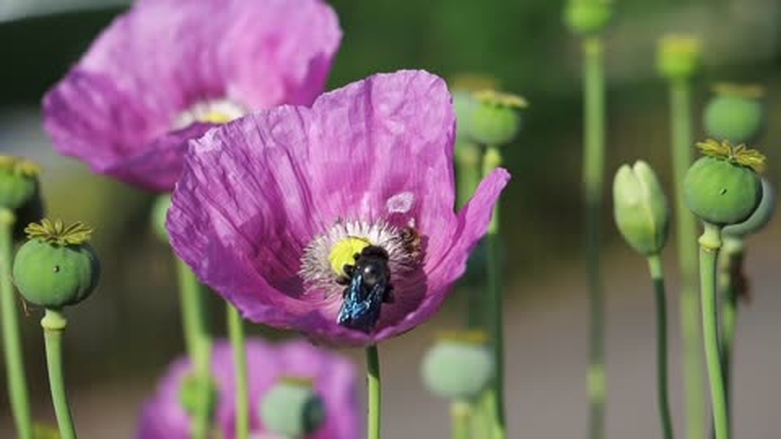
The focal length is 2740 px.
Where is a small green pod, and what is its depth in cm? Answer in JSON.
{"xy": [641, 208], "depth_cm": 75.3}
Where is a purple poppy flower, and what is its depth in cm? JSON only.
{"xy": [334, 208], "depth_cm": 75.2}
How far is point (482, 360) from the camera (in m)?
0.853
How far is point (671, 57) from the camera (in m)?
0.912
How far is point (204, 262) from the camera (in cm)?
67.1
